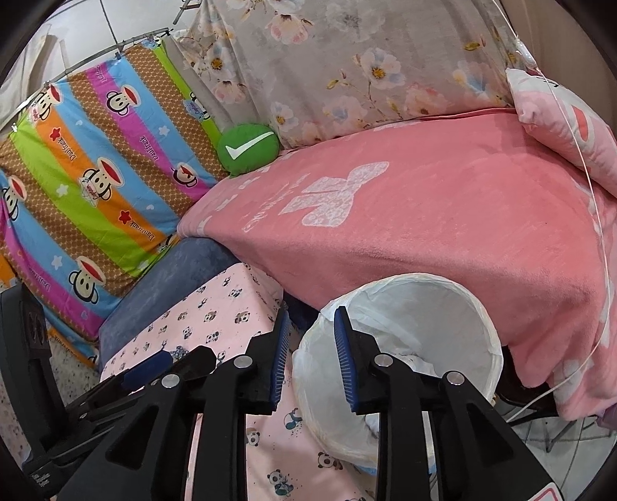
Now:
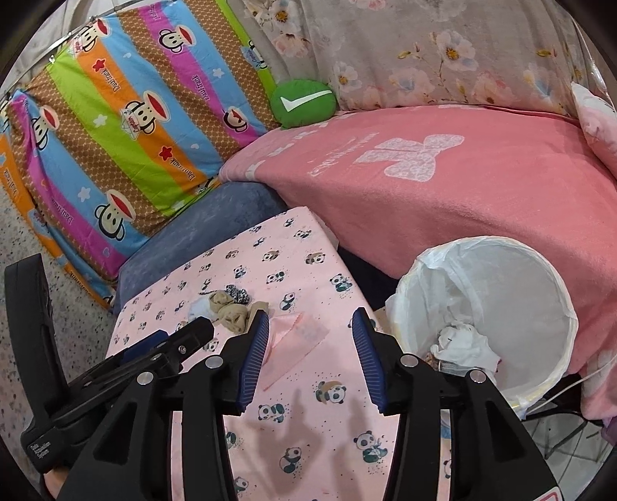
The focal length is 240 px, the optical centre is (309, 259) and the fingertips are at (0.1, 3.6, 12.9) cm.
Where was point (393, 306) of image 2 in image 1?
[294, 363]
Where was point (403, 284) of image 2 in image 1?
[304, 340]
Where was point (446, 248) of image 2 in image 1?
[350, 297]
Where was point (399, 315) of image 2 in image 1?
[298, 371]
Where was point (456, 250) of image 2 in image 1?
[363, 296]
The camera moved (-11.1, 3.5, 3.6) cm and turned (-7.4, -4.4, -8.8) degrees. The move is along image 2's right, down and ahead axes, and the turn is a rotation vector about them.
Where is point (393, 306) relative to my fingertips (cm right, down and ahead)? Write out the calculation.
Same point in image 1: (294, 363)
Lens distortion: too large to triangulate
Depth by eye: about 26.2 cm
Right of the camera: about 9.7 cm
Down from the camera: about 5.4 cm
From the fingertips = (right, down, depth) - fingertips = (9.7, 5.4, 26.2) - (0.1, 3.6, 12.9) = (9.6, 1.8, 13.3) cm
Between the fingers? no
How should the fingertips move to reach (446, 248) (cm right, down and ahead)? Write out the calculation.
Same point in image 1: (350, 297)
Lens distortion: too large to triangulate
Depth by eye: about 28.8 cm
Right of the camera: about 18.6 cm
Down from the camera: about -1.5 cm
From the fingertips = (right, down, depth) - fingertips = (18.6, -1.5, 28.8) - (0.1, 3.6, 12.9) = (18.5, -5.1, 15.9) cm
Between the fingers? no
